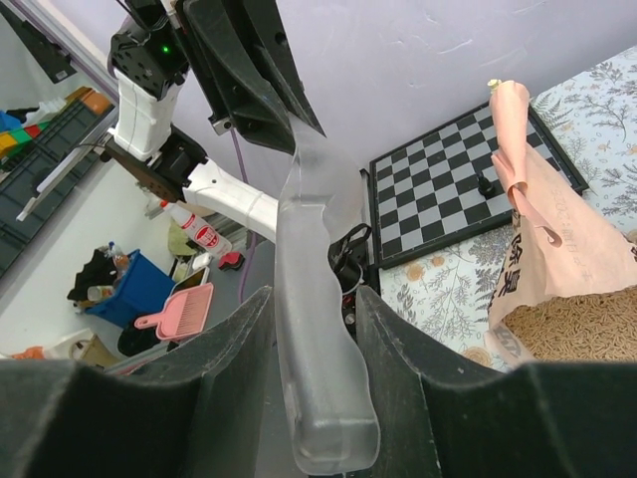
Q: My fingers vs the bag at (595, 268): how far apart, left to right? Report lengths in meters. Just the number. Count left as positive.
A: -0.168
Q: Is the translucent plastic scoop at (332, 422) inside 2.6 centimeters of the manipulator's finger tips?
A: nope
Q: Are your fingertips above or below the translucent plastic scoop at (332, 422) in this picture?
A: above
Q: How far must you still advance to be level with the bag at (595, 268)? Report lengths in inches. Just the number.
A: 2.3
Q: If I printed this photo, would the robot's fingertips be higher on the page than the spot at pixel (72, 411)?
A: yep
